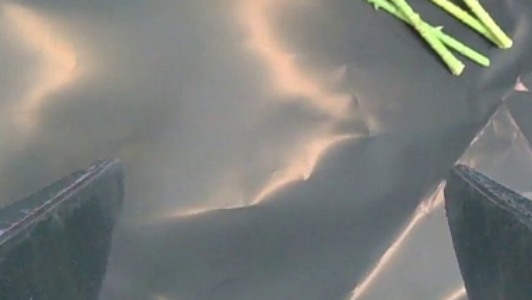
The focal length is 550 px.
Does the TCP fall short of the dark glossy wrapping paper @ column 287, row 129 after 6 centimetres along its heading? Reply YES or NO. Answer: YES
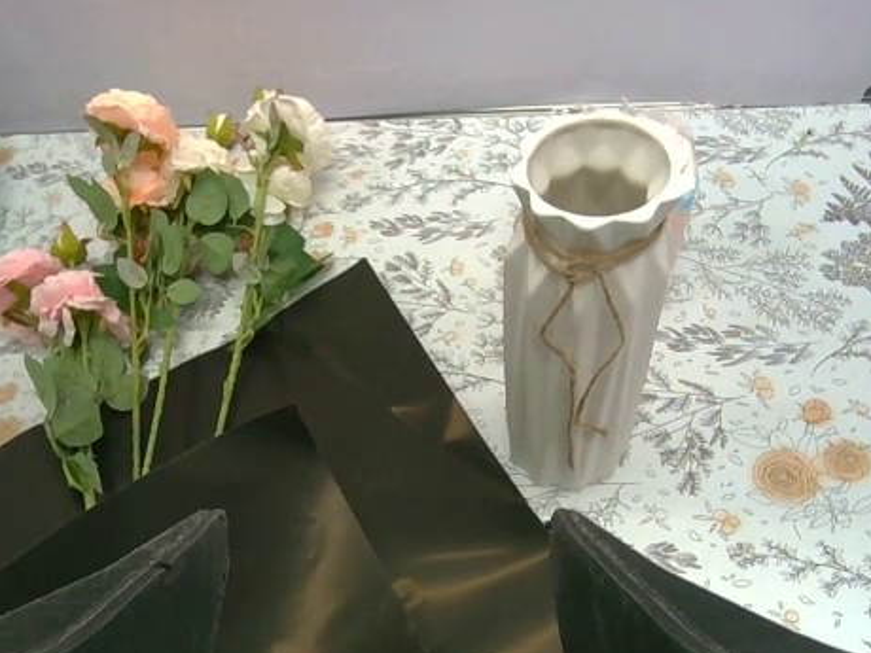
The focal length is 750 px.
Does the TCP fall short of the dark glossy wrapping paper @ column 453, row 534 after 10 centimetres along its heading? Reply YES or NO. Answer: YES
